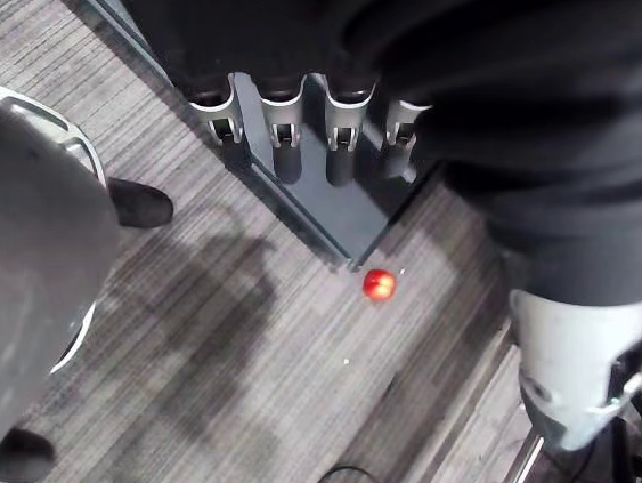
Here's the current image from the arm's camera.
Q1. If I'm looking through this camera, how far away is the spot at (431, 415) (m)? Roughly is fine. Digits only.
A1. 0.75

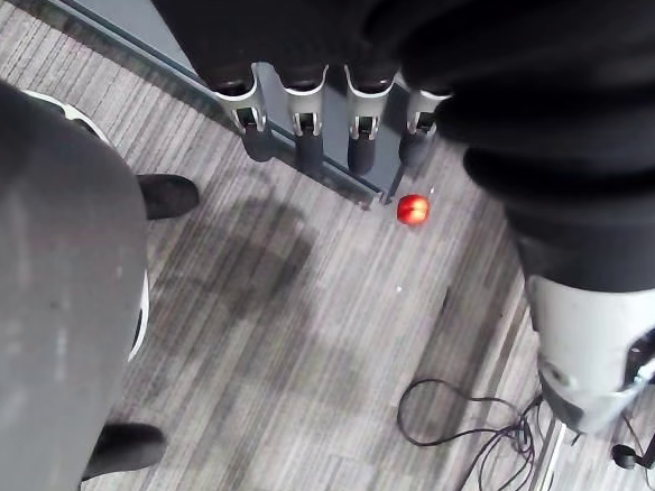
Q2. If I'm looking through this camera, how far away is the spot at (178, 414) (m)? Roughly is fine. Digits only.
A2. 0.61

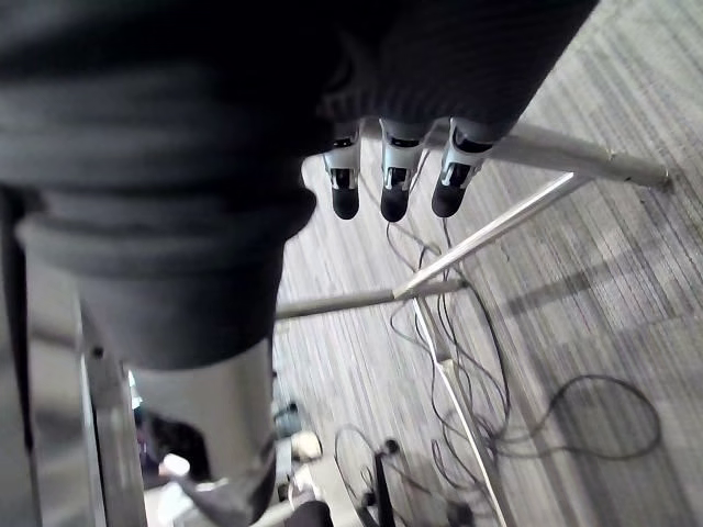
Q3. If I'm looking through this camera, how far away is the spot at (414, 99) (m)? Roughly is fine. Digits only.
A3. 0.07

